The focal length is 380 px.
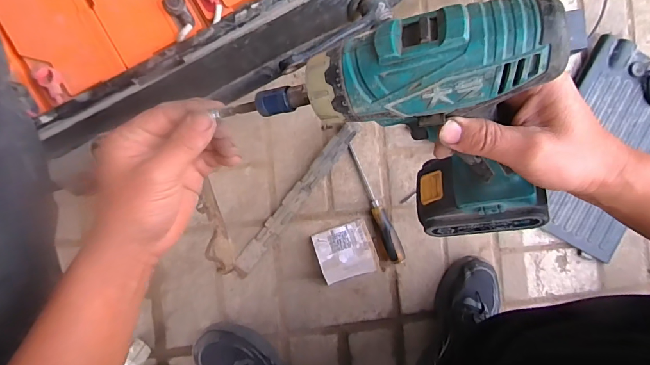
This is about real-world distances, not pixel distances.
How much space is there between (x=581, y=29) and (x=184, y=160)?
2.362 ft

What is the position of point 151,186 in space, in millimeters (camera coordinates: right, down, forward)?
(-117, 3, 271)

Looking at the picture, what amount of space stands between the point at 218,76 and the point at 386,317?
495mm

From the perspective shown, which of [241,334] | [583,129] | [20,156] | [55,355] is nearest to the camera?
[583,129]

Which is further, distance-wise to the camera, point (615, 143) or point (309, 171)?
point (309, 171)

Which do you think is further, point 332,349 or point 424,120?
point 332,349

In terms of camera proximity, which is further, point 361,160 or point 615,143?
point 361,160

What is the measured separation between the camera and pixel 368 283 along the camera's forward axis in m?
0.671

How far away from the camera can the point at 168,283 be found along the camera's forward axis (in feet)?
2.153

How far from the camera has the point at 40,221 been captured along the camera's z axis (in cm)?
33.9

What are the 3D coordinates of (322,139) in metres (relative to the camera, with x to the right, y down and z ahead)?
(-0.004, -0.075, 0.670)

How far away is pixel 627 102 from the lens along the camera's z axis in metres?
0.655

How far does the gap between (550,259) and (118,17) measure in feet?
2.455

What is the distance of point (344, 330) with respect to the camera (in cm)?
67.2

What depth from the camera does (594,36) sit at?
0.666 m

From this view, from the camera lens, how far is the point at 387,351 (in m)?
0.677

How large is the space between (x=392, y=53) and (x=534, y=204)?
0.607 ft

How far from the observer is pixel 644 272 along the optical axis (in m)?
0.681

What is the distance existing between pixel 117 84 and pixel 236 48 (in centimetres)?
10.4

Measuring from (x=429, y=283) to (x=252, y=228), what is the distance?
326 millimetres

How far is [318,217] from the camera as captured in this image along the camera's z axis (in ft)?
2.217

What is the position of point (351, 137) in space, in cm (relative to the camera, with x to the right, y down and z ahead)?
(4.6, -7.4, 64.1)

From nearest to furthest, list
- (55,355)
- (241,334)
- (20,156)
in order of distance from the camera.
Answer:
(55,355) → (20,156) → (241,334)
